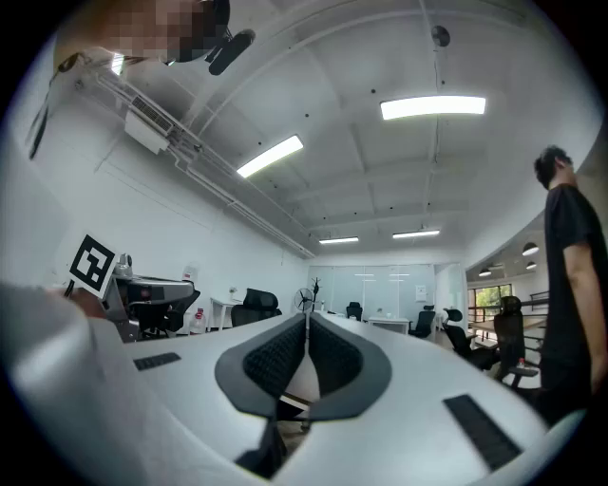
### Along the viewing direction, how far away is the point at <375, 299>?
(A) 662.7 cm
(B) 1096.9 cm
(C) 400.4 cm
C

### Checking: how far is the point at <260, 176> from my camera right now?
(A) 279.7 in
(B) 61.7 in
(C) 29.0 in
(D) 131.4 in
D

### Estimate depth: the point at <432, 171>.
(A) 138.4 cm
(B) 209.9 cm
B

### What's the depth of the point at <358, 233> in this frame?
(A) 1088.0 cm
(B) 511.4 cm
B

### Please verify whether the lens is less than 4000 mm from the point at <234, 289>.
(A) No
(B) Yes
B

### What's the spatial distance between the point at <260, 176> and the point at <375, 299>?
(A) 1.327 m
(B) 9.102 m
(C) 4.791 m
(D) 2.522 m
C

